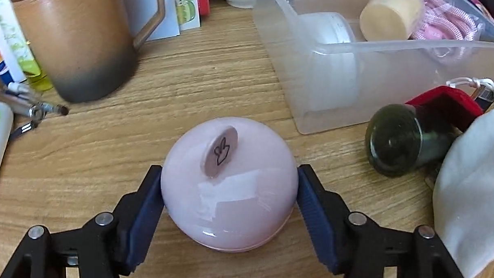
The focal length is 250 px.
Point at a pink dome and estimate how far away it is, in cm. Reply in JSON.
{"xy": [230, 180], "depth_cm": 9.1}
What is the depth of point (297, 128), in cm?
16.3
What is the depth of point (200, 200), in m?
0.087
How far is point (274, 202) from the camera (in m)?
0.089
